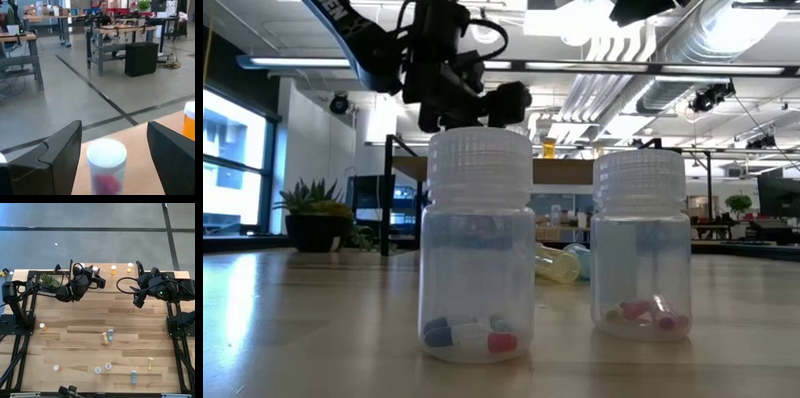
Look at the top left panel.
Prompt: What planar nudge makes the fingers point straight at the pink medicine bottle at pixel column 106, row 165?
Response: left by 0.007 m; down by 0.017 m

